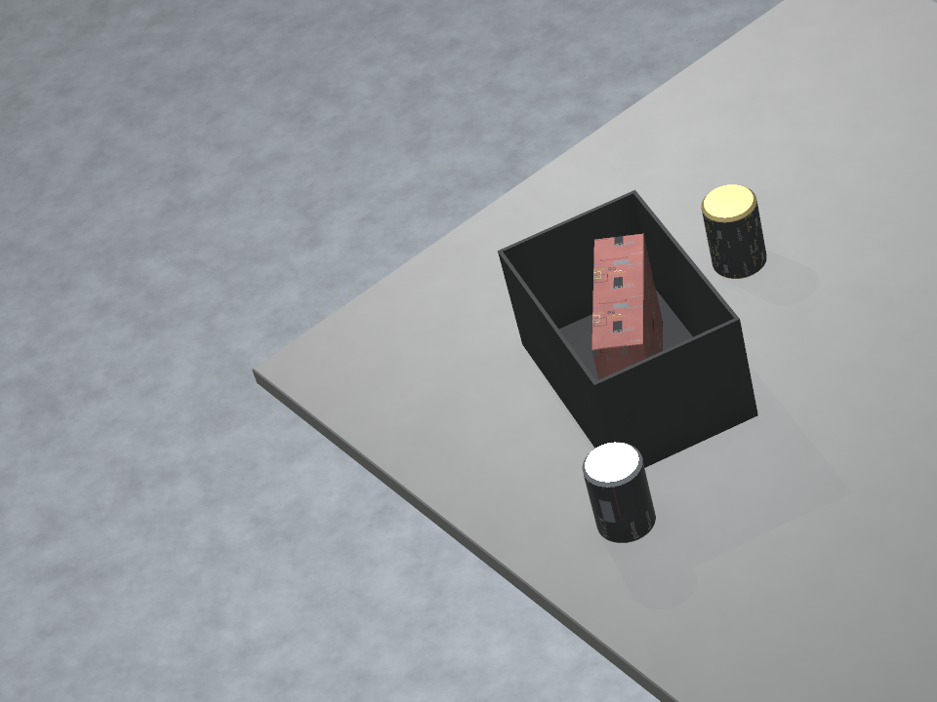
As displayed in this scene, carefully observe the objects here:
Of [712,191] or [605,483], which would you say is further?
[712,191]

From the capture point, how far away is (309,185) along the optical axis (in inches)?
211.49

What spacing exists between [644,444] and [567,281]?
299 millimetres

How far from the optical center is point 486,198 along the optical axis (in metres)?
5.234

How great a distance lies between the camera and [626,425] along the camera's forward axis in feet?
11.228

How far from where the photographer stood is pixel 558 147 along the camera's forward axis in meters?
5.299

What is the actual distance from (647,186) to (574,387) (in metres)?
0.493

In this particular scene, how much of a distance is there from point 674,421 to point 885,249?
17.21 inches

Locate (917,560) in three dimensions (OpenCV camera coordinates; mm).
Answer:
(533, 248, 3279)

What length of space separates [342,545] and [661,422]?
51.66 inches

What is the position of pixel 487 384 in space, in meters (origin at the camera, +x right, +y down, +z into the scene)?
(0.025, 0.044, 3.649)

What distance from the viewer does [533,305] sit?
350.7 cm

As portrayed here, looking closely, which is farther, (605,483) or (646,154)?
(646,154)

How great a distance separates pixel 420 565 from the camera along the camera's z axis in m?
4.581

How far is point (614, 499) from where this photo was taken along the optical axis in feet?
10.945

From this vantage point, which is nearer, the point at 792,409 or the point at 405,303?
the point at 792,409

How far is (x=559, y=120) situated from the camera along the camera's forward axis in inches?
211.00
